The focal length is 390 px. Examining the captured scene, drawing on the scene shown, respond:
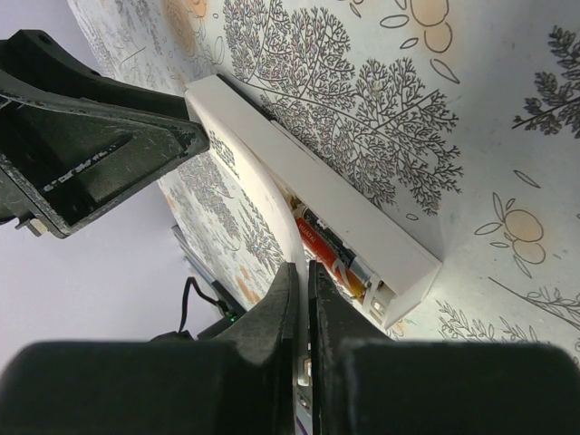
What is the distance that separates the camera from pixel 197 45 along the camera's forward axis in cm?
22.1

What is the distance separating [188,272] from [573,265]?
0.797m

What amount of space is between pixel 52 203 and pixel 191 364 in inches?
7.31

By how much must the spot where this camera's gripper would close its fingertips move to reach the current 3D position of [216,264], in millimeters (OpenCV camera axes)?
(-107, 44, 393)

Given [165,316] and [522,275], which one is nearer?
[522,275]

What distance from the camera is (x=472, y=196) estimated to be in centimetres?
10.8

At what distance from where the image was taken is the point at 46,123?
0.185m

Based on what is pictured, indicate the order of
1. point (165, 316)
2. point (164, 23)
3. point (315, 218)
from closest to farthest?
point (315, 218) → point (164, 23) → point (165, 316)

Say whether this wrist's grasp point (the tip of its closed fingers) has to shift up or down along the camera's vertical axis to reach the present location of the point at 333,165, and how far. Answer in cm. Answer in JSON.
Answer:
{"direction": "up", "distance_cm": 4.2}

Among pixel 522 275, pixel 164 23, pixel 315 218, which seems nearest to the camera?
pixel 522 275

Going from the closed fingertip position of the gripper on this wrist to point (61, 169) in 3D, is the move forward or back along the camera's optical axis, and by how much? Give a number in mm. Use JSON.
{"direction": "forward", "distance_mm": 43}

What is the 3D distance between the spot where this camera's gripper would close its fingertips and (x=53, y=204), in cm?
12.5

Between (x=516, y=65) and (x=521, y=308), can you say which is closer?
(x=516, y=65)

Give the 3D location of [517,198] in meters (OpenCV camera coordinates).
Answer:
(0.058, -0.005, 0.096)

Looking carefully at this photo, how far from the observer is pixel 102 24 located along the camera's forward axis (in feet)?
1.301

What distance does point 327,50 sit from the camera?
0.130 metres

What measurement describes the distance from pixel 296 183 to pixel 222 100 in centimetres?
6.9

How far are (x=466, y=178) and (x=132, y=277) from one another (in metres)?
0.759

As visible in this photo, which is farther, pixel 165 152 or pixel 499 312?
pixel 165 152

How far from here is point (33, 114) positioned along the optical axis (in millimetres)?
183

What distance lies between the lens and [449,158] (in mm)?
109

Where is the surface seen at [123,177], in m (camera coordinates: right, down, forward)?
(-0.082, -0.020, 0.199)

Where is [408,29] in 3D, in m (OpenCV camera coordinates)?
(0.031, -0.049, 0.100)

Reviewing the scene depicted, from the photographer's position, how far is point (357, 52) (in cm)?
11.9

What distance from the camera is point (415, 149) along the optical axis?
4.67 inches

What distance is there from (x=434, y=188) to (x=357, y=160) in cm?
3.5

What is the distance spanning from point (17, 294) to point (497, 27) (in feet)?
2.574
